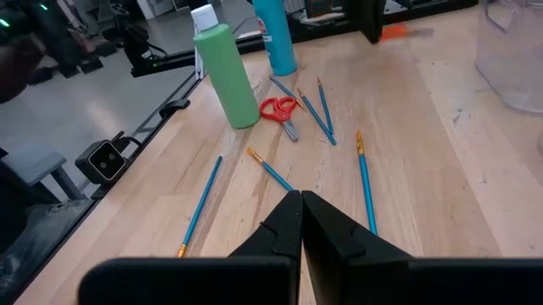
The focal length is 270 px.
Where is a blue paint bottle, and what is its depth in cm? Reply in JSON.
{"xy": [266, 12], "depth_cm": 44.4}
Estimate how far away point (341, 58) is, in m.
0.503
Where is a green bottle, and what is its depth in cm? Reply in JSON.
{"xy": [214, 41], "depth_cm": 33.0}
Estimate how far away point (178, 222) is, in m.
0.292
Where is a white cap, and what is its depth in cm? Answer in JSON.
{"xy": [204, 17], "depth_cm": 32.4}
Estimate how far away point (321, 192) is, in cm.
27.1
